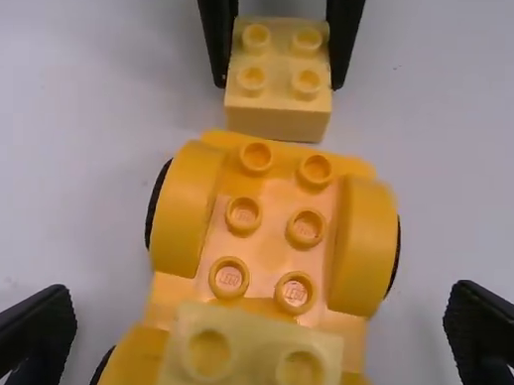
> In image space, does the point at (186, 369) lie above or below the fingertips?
Below
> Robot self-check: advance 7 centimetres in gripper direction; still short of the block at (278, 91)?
No
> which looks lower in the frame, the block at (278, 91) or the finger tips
The finger tips
